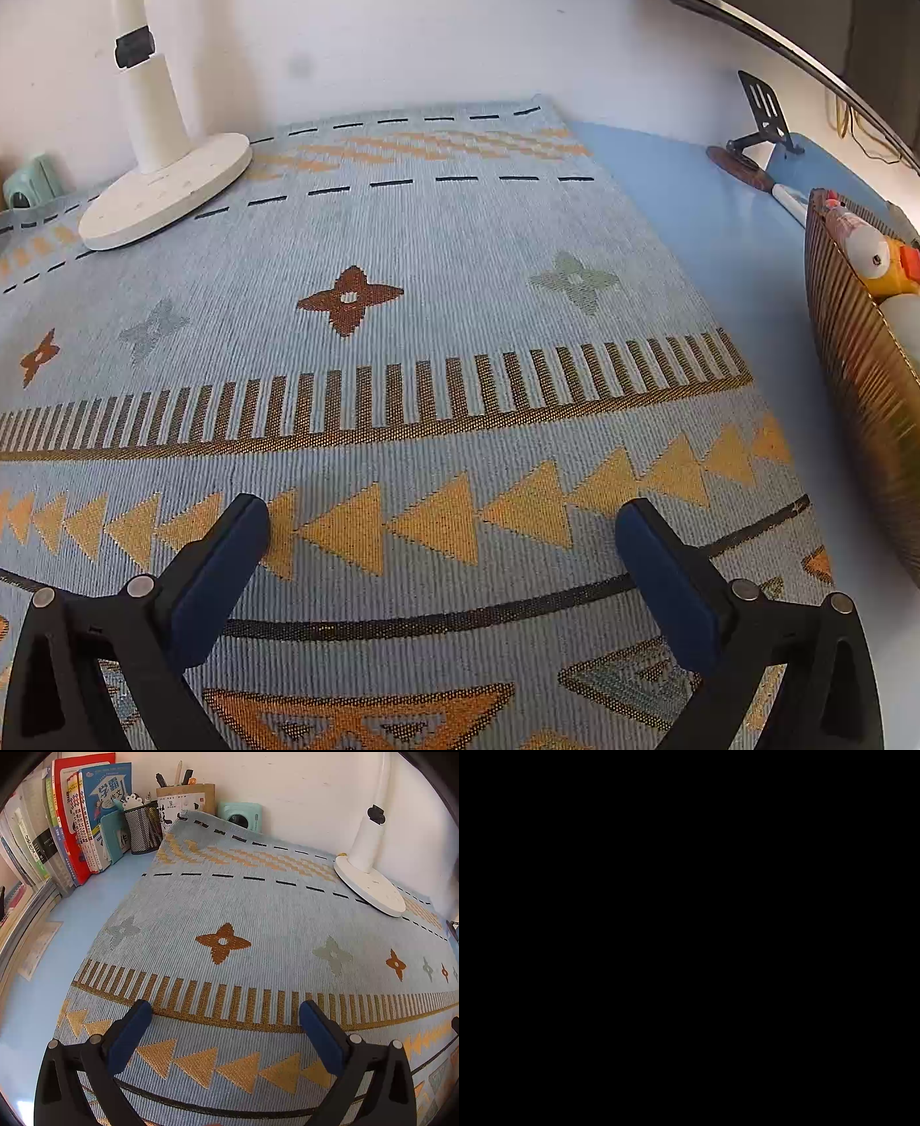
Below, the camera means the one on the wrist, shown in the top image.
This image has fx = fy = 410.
Checking the patterned woven mat near x=371, y=341 against the point at x=443, y=274, the one with less depth is the patterned woven mat near x=371, y=341.
In the depth comparison of the point at x=170, y=536 and the point at x=285, y=71, the closer one is the point at x=170, y=536.
In the depth comparison of the point at x=518, y=680 and the blue worktop near x=687, y=210, the closer one is the point at x=518, y=680.
Of the point at x=248, y=58 and the point at x=762, y=442, the camera is closer to the point at x=762, y=442.
The 3D distance between the point at x=285, y=71 and the patterned woven mat near x=371, y=341 comes to 29.6 cm.
Measured from the camera, the point at x=385, y=618 is 9.2 cm away.
A string stretched from the blue worktop near x=687, y=210 to the point at x=762, y=442 would measure 18.5 cm.
